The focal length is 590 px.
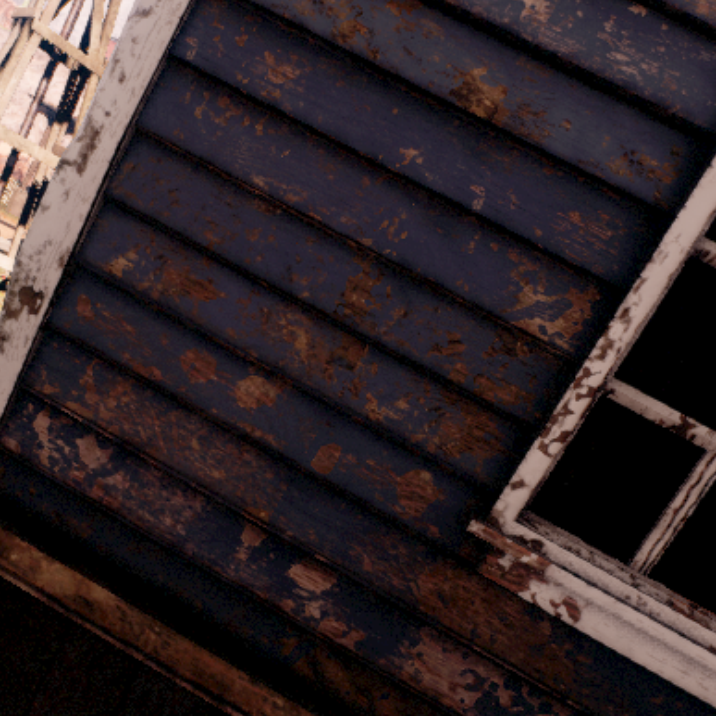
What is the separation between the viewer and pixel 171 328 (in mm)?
1734

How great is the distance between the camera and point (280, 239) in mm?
1716

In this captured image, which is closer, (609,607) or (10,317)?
(609,607)

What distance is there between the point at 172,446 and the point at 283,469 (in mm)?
346

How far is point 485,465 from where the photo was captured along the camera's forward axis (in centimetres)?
171

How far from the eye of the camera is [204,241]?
5.61 feet

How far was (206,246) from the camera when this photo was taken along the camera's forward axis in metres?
1.71

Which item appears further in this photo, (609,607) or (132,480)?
(132,480)

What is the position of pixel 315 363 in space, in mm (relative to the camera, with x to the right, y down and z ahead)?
(-132, 22, 1716)

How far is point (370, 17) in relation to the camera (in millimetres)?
1697

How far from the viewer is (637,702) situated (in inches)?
67.6

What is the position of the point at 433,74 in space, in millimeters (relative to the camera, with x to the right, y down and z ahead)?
(187, -743, 1690)

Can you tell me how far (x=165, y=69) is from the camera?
67.7 inches

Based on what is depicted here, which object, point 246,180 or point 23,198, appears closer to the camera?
point 246,180

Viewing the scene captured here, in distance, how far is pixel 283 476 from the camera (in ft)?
5.69

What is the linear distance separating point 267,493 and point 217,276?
2.16 ft

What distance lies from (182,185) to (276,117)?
328mm

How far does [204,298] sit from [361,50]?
792 mm

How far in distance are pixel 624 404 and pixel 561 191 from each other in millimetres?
611

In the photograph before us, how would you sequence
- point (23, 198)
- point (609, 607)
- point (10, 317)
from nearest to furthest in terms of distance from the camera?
point (609, 607)
point (10, 317)
point (23, 198)

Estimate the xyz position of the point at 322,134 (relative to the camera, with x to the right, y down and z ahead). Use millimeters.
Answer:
(-110, -609, 1699)

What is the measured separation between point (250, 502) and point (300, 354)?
47 centimetres

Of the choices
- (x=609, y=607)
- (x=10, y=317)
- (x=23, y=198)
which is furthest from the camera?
(x=23, y=198)
